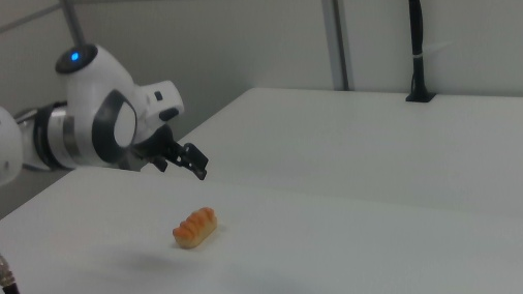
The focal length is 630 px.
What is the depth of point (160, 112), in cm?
104.8
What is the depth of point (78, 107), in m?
0.92
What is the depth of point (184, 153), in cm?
112.4
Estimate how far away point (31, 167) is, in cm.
96.4
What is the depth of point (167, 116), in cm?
106.3
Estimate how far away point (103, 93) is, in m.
0.94
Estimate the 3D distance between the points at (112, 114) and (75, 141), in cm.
6.5
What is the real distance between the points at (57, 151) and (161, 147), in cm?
20.7
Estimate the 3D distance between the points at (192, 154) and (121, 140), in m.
0.20
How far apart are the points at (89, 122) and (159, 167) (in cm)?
32.1
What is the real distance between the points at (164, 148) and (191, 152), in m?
0.05
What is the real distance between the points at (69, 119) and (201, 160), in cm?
28.3
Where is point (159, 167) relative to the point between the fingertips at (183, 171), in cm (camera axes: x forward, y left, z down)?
-0.2, 4.6, -0.8
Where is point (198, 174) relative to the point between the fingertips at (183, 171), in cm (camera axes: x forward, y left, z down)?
-3.6, -3.8, 0.9
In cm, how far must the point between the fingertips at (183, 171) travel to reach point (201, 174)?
5.7
